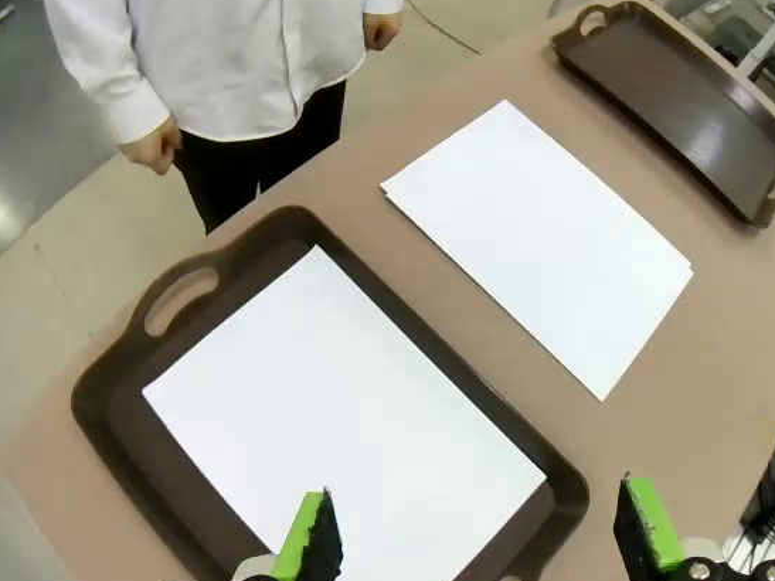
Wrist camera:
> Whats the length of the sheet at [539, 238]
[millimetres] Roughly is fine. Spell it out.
Three hundred ten millimetres.
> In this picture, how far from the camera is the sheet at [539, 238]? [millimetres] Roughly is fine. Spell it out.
Five hundred twenty-eight millimetres.
